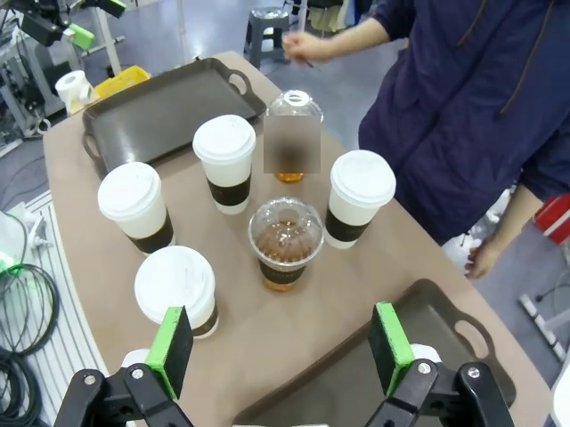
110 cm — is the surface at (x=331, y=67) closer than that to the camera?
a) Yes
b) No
b
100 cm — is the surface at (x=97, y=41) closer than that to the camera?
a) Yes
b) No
b
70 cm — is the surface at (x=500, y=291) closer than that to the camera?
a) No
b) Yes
a
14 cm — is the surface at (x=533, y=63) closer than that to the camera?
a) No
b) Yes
a
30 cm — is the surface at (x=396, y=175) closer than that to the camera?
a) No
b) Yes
a
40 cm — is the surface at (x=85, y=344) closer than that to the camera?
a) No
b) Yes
a
